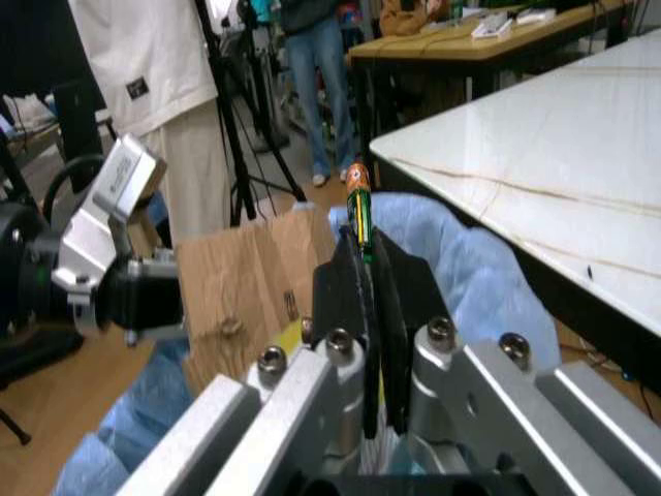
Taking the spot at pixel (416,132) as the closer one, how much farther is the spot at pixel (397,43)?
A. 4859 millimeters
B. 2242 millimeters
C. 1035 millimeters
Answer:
C.
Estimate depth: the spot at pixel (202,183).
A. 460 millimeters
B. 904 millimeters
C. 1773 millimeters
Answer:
B.
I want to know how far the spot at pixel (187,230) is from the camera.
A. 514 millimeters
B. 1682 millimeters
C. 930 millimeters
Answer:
C.
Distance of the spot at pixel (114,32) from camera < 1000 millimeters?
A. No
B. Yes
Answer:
B.
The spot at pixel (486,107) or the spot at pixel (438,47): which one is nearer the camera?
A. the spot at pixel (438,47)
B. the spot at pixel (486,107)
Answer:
B.
